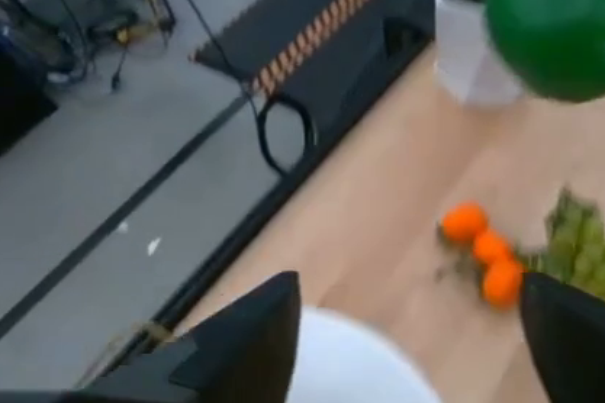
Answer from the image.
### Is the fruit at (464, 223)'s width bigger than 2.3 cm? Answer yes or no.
Yes.

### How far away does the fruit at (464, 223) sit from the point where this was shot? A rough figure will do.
47 cm.

